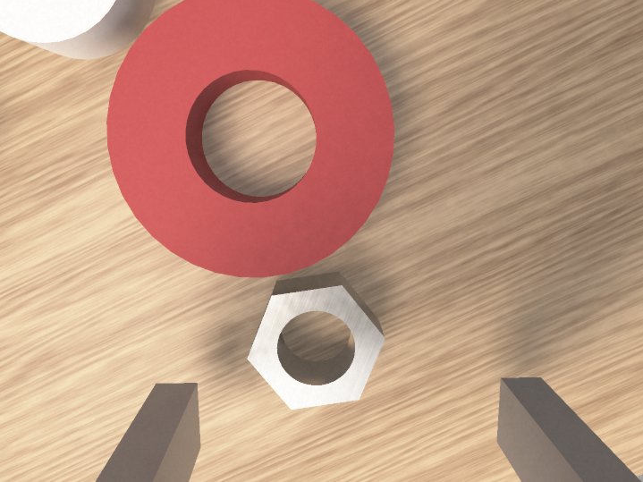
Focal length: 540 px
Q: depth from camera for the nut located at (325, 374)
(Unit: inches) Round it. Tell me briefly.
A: The camera is 6 in from the nut located at (325, 374).
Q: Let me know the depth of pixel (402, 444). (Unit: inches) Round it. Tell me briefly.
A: It's roughly 7 in from the lens.
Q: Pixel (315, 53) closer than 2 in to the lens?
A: No.
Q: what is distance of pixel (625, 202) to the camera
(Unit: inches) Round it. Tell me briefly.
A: It's about 6 in away.
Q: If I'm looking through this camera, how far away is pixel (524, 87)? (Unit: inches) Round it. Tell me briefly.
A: Somewhere near 6 in.
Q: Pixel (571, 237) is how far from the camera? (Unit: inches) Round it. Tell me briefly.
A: It's about 6 in away.
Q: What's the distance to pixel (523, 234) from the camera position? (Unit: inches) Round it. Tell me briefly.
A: About 6 in.
